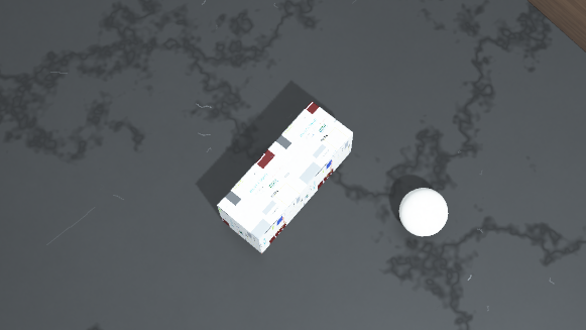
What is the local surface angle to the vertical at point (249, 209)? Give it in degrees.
Around 90°
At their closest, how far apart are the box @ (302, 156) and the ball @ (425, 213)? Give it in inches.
Around 2.5 inches
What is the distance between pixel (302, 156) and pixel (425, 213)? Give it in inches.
Around 4.3 inches
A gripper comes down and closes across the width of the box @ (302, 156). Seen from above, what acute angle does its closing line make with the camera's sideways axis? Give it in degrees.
Around 43°
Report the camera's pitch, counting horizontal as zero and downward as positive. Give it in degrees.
Around 70°
